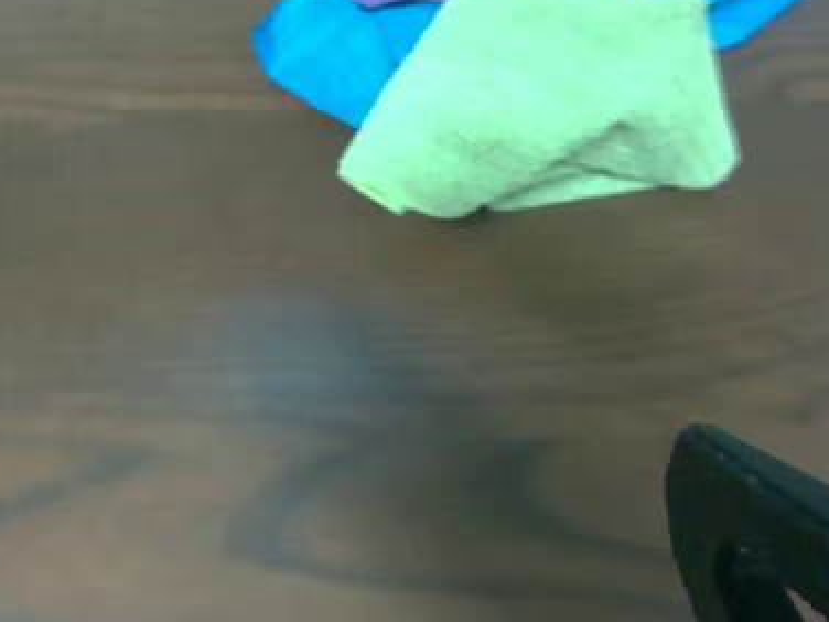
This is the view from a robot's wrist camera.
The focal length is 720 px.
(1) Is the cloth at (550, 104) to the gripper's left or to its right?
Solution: right
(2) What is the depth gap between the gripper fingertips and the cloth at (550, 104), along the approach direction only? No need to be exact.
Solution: roughly 21 cm
